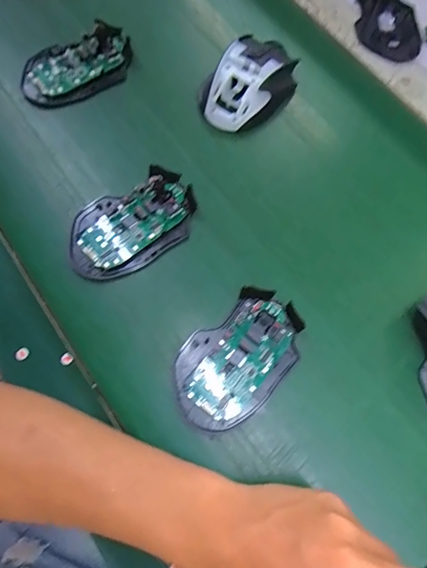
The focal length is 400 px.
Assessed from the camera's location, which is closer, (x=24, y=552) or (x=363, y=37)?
(x=24, y=552)

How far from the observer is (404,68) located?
43.7 centimetres

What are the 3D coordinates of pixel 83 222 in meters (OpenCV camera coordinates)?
(-0.111, -0.053, 0.342)

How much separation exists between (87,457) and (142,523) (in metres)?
0.05

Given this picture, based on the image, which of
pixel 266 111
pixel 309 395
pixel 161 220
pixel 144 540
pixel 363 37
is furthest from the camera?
pixel 363 37

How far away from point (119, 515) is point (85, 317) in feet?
0.52

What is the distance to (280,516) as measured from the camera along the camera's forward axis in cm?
22.1

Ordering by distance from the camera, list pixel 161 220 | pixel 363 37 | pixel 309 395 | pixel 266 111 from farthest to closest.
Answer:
1. pixel 363 37
2. pixel 266 111
3. pixel 161 220
4. pixel 309 395

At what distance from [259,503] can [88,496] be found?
0.10m

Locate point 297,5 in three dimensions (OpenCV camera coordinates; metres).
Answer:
(0.098, -0.323, 0.466)

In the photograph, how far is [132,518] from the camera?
0.23 m

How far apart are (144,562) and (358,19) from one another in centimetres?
56.8

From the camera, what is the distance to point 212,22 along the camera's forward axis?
63.4 centimetres

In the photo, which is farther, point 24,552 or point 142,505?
point 24,552

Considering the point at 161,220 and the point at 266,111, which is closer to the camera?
the point at 161,220

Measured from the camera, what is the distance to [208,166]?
375mm

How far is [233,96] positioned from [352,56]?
0.15m

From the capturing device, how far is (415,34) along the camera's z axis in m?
0.46

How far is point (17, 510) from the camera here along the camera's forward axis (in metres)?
0.23

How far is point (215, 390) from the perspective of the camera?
0.30 meters

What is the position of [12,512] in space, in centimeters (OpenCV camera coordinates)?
(-11.8, 13.4, 23.5)

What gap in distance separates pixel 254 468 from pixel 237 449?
0.02 metres

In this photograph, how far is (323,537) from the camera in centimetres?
20.6
